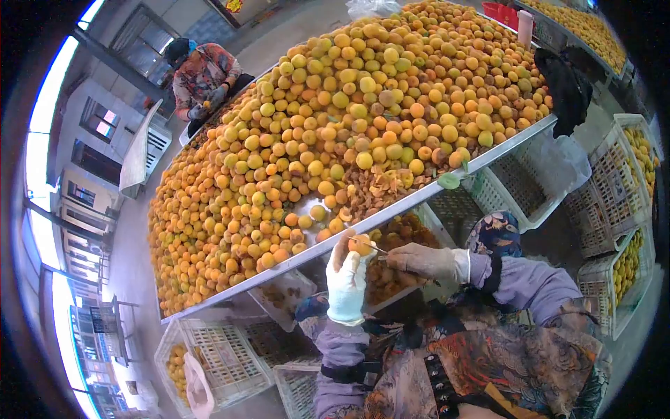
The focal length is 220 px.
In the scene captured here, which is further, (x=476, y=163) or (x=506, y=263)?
(x=476, y=163)

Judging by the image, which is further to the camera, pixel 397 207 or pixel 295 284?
pixel 295 284

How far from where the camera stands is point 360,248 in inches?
13.78

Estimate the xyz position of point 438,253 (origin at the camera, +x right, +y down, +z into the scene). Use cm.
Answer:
(15.3, 6.3, 32.0)

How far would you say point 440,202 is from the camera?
85.9 centimetres

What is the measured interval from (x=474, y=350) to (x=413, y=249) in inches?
8.01

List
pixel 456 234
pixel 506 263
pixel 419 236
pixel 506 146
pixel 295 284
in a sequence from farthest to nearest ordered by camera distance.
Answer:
pixel 295 284
pixel 456 234
pixel 419 236
pixel 506 146
pixel 506 263

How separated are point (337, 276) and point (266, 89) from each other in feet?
1.930

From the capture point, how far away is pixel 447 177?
42.0 centimetres

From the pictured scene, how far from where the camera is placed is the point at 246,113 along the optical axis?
23.69 inches

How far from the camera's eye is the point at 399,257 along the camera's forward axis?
333mm

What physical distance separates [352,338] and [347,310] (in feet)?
0.168

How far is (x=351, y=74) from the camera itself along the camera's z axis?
49.5 centimetres

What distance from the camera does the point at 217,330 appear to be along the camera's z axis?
629 mm

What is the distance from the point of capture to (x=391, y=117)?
1.696ft

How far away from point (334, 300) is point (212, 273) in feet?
1.639

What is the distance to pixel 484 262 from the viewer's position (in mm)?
296

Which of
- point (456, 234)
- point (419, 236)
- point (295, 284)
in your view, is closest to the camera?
point (419, 236)

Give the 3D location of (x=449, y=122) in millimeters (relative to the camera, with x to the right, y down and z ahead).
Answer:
(264, -229, 454)

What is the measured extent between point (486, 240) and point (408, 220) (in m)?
0.407

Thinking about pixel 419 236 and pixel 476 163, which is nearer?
pixel 476 163

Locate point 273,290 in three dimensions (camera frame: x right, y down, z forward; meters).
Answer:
(-0.354, 0.377, 0.984)

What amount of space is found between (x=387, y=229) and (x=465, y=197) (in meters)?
0.396
